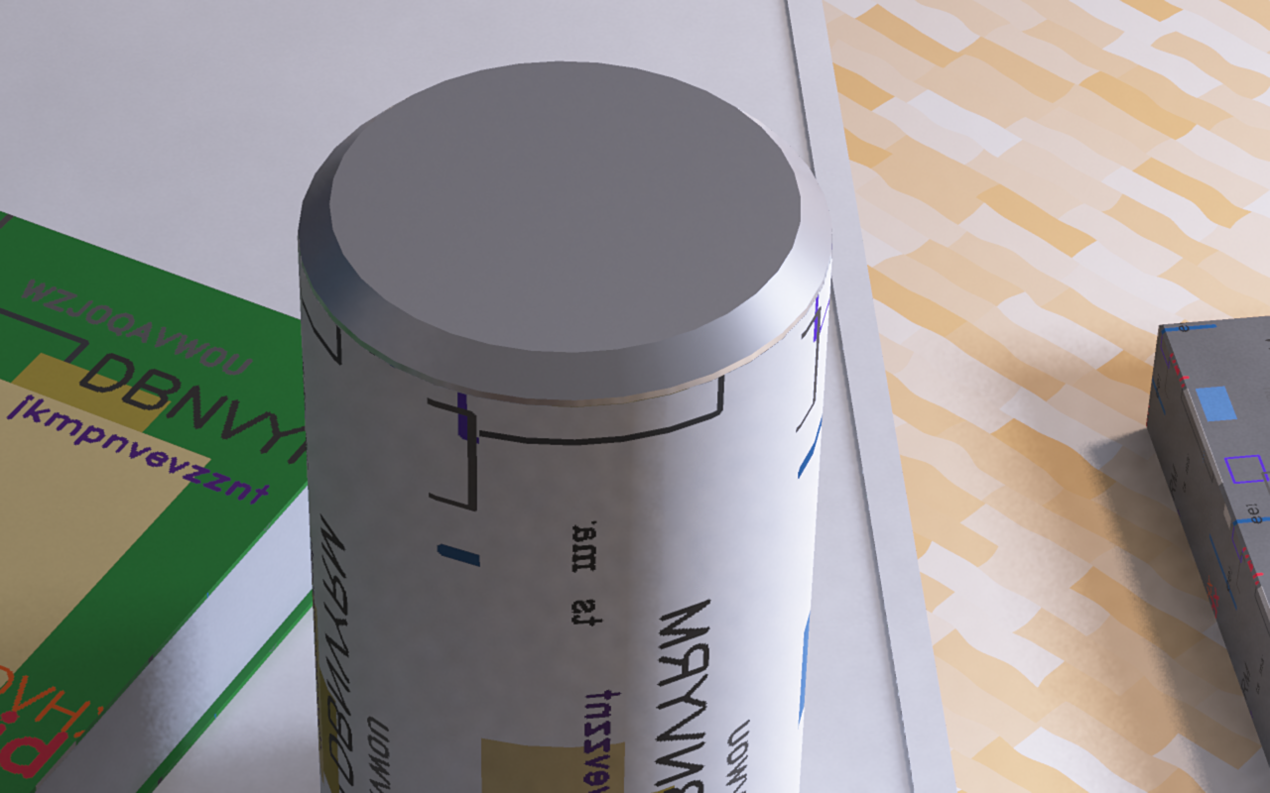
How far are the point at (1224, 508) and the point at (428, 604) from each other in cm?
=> Around 44.8cm.
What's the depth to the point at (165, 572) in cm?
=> Roughly 62.0cm.
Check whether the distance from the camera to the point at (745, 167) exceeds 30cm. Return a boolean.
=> True
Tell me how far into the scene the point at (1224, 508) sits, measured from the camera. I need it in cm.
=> Depth: 95.6cm.
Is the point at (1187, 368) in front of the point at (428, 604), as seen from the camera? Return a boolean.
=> False
